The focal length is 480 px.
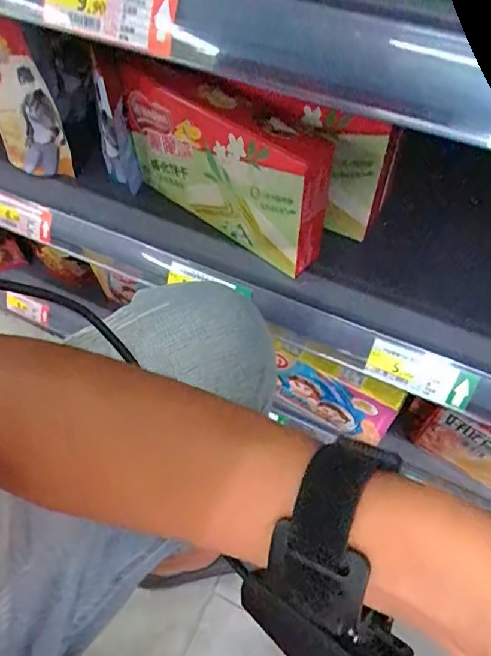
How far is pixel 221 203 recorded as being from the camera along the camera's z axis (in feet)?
1.590

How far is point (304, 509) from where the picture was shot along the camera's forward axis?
17.4cm

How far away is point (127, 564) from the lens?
31.3cm

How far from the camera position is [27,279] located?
830 mm

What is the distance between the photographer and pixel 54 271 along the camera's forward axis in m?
0.807

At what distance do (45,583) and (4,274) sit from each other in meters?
0.640

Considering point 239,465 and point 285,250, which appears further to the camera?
point 285,250

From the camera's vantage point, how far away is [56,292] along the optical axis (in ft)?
2.795

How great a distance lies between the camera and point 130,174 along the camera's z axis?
556 mm

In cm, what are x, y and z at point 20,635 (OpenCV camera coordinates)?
(-14.4, 19.7, 30.9)

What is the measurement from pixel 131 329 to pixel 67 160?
0.329 metres

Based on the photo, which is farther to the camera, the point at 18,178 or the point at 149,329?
the point at 18,178

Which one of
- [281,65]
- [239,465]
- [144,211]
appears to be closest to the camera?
[239,465]

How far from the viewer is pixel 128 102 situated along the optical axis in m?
0.469

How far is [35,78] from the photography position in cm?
48.1

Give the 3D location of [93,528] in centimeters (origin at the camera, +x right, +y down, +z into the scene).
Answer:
(-9.1, 11.9, 28.8)

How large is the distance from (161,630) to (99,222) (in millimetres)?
535

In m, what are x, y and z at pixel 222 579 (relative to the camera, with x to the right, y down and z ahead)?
(-0.032, 0.350, 0.672)

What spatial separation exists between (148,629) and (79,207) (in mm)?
550

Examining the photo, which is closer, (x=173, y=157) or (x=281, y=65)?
(x=281, y=65)

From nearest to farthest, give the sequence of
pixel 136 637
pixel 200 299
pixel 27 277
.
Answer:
pixel 200 299 → pixel 136 637 → pixel 27 277

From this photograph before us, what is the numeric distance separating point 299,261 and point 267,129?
0.125 metres

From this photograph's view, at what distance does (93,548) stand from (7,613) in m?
0.072
